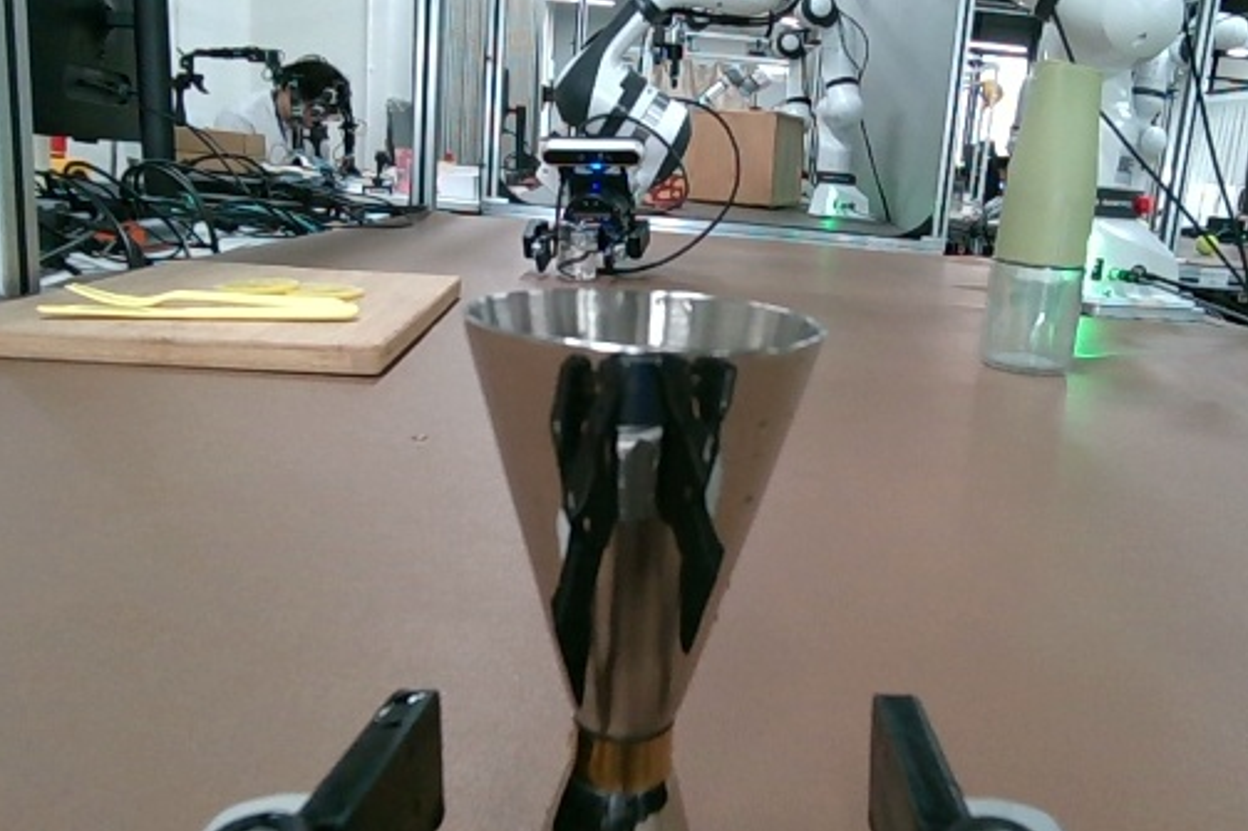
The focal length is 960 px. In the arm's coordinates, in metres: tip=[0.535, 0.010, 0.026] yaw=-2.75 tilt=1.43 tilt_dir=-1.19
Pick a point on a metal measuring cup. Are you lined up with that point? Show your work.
Metal measuring cup: at (628, 579)
Spot straight below the gripper: (657, 728)
Gap right in the picture: about -0.003 m
Gap up in the picture: about -0.039 m, after correcting for the viewing angle (in raw pixels, the point is above the landing spot)
Picture right, in the arm's axes = (cos(yaw), sin(yaw)) = (cos(-2.75), sin(-2.75)) = (-0.924, -0.382)
Picture up, in the arm's axes = (-sin(yaw), cos(yaw)) = (0.382, -0.924)
Move = gap right * picture right + gap up * picture up = -0.003 * (-0.924, -0.382) + (-0.039) * (0.382, -0.924) = (-0.012, 0.037) m
Goal = tip + move = (0.535, 0.010) + (-0.012, 0.037) = (0.523, 0.047) m
Distance to move = sqrt((-0.012)^2 + 0.037^2) = 0.039 m
Lined up (within 0.02 m)? 0.039 >= 0.02, so no
